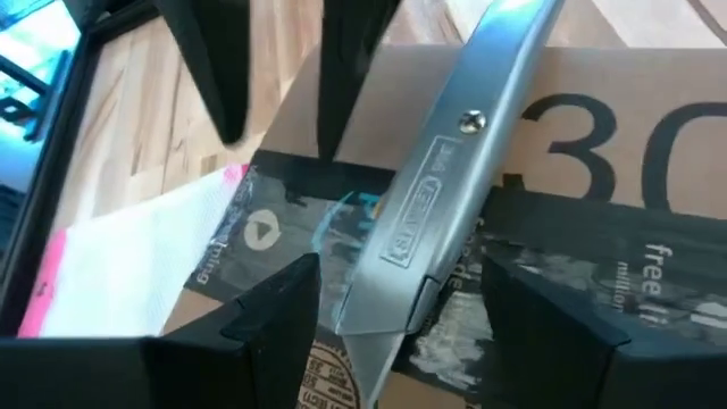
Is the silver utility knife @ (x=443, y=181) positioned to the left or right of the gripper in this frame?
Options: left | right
right
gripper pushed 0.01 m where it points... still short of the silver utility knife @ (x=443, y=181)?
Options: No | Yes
Yes
